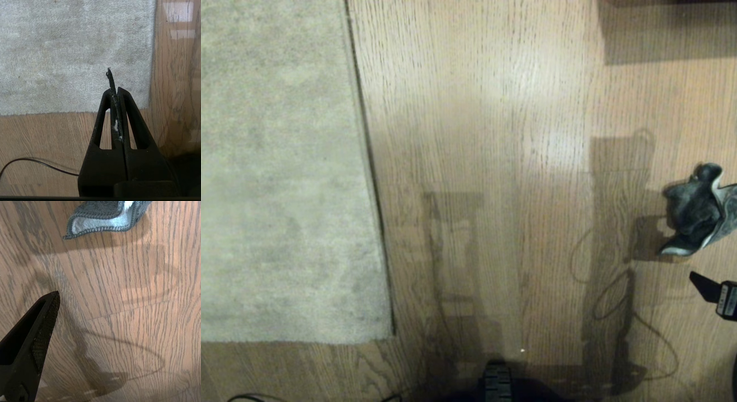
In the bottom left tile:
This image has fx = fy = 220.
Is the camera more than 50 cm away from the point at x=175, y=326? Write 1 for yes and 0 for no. 0
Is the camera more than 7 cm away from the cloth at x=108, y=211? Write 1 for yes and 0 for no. 1
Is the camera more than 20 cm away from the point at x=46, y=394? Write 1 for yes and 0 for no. 1
